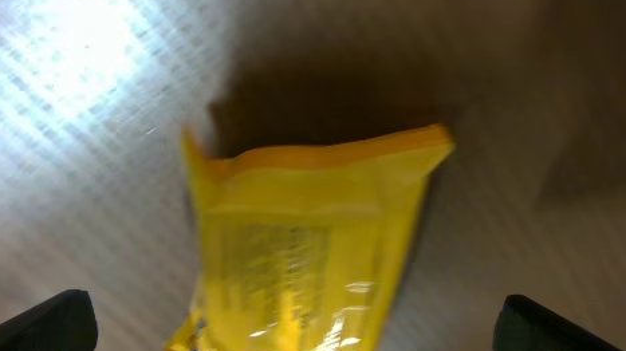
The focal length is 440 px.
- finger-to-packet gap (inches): 1
